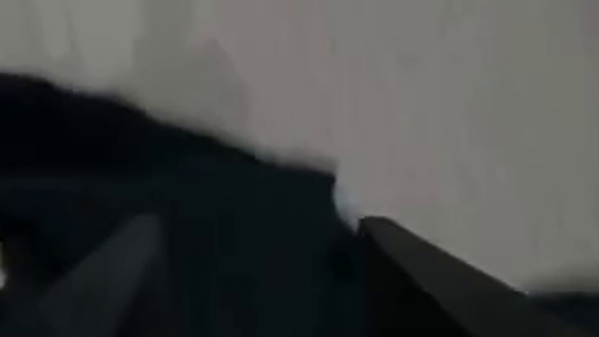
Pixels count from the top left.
From where the camera is, is the spot at pixel (584, 119) the more distant one compared to the spot at pixel (178, 212)? (yes/no)
yes
What's the depth to the spot at pixel (69, 297), in m?
0.076 m
Check if the spot at pixel (80, 308) is closer to camera than the spot at pixel (427, 174). (yes/no)
yes
From where this photo was taken, how far away is the spot at pixel (17, 99), in m?
0.249 m
Along the viewing direction, how far away is the spot at pixel (197, 94), in m?
0.283 m
